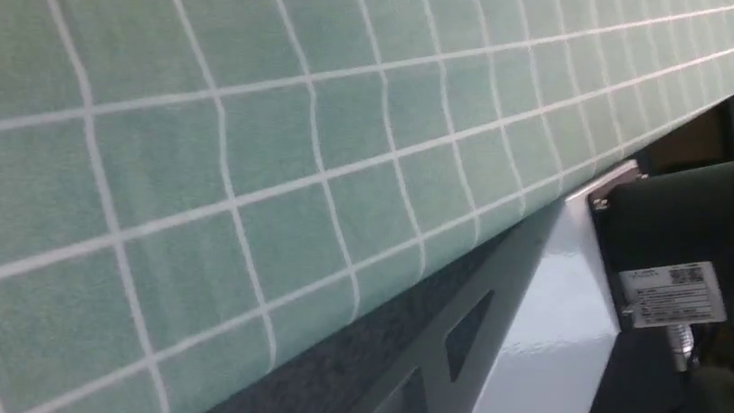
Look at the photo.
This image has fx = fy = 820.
The spot at pixel (137,155) is how far from the camera (inches)? Leave out the unit. 10.8
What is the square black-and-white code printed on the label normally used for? Being scanned to retrieve information
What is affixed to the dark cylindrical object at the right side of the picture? A printed white label
Which one is closer up, pixel (102,70) or pixel (265,85)? pixel (102,70)
From the camera's point of view, is pixel (114,156) or pixel (692,58) farther away? pixel (692,58)
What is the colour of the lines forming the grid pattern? White
